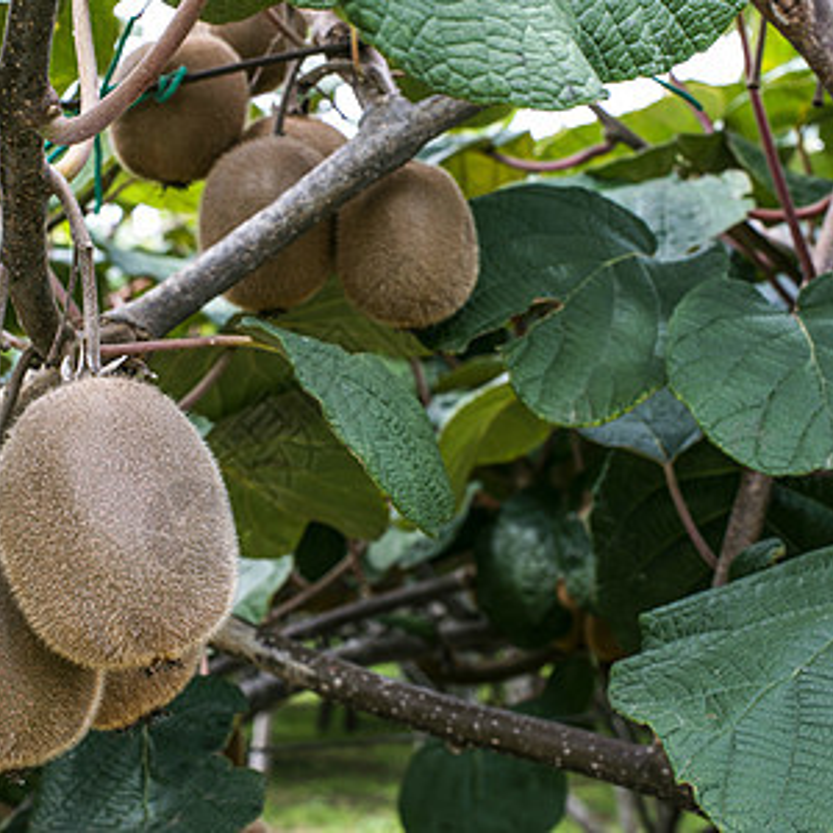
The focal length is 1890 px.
Q1. Does the brown branch near (459, 714) measure less than 3 centimetres from side to side? Return a boolean.
A1. True

Q2. Does the fuzzy brown kiwi near (115, 526) measure less than 10 centimetres from side to side? Return a boolean.
A2. True

Q3. I'm wondering how far the thin stem near (770, 142) is from the cluster of kiwi fruit near (26, 573). Give it in centimeters. Round it. Write numbers in words.
A3. Thirty-three centimetres.

Q4. Which one is deeper in the image, the cluster of kiwi fruit near (26, 573) or the thin stem near (770, 142)?
A4. The thin stem.

Q5. distance from camera to the brown branch near (459, 714)? Give it in centimeters. Round it. Write numbers in words.
A5. Fifty-seven centimetres.

